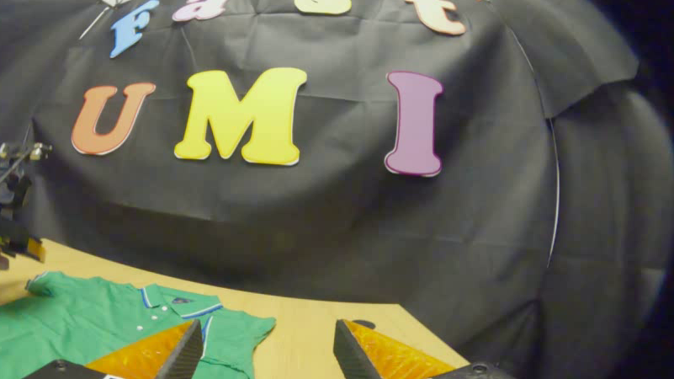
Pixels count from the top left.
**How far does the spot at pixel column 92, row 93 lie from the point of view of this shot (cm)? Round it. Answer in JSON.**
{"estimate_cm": 60}

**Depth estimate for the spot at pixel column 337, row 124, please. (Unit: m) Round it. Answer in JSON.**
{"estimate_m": 0.66}

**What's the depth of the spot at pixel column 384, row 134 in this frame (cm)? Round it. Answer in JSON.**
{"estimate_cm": 65}

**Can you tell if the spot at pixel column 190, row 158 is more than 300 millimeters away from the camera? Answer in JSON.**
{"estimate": true}

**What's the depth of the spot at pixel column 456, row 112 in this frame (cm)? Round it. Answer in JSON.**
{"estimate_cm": 67}

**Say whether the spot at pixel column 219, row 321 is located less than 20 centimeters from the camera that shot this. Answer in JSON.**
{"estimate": false}

